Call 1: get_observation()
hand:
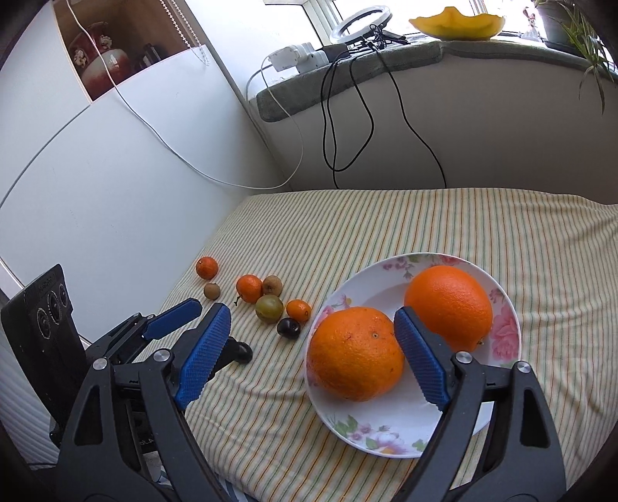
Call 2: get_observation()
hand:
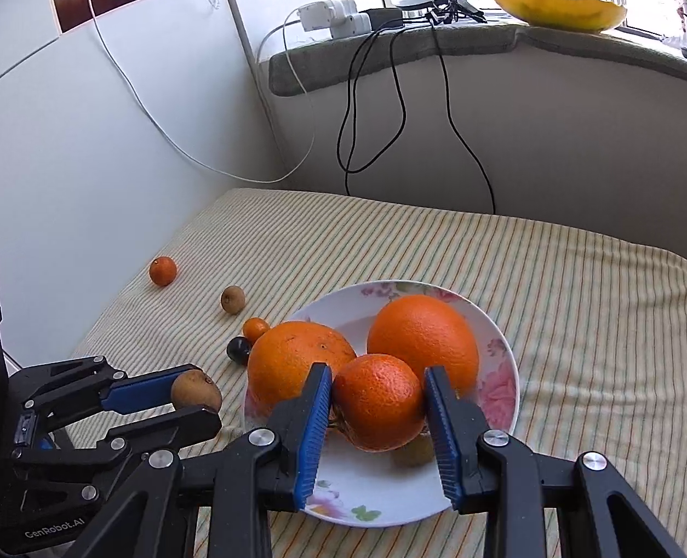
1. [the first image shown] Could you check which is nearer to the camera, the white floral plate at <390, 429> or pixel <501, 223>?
the white floral plate at <390, 429>
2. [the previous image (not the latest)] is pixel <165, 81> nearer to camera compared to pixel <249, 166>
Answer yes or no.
yes
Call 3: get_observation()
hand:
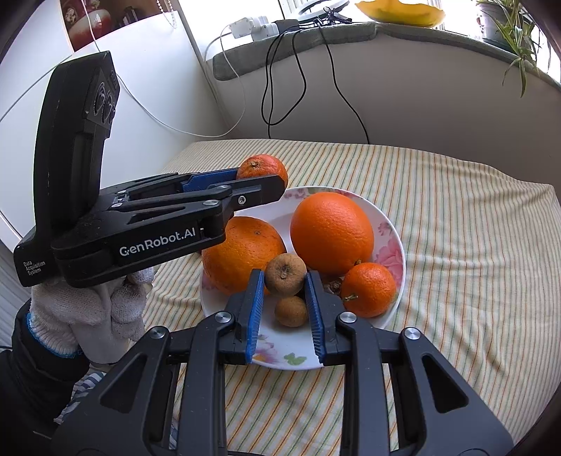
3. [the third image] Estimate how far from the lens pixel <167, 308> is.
20.4cm
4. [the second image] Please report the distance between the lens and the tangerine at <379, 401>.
11.0cm
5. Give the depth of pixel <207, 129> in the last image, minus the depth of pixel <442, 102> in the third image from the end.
25.2cm
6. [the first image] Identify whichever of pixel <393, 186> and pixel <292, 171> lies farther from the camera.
pixel <292, 171>
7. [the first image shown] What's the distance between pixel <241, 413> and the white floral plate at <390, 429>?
15.1cm
